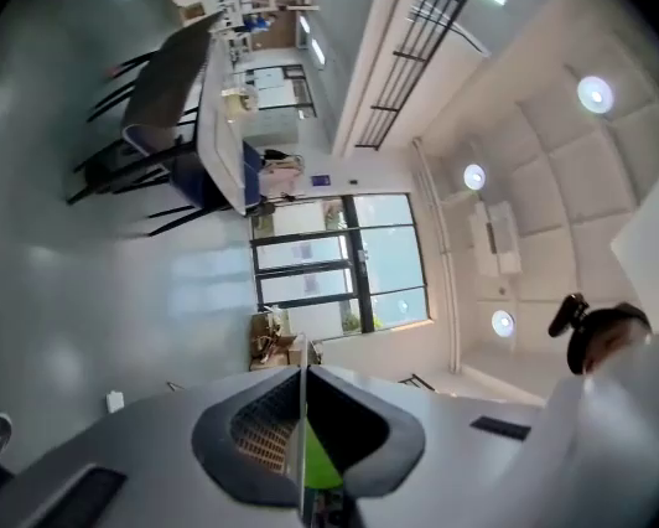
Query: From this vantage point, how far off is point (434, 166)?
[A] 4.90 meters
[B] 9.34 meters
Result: [A] 4.90 meters
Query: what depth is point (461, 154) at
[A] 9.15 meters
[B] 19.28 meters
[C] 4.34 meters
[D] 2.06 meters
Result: [C] 4.34 meters
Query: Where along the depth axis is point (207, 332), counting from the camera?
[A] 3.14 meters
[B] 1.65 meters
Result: [B] 1.65 meters
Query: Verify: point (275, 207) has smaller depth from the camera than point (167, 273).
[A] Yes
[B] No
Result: [B] No
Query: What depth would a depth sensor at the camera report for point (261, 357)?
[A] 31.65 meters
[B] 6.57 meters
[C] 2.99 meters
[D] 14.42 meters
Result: [C] 2.99 meters
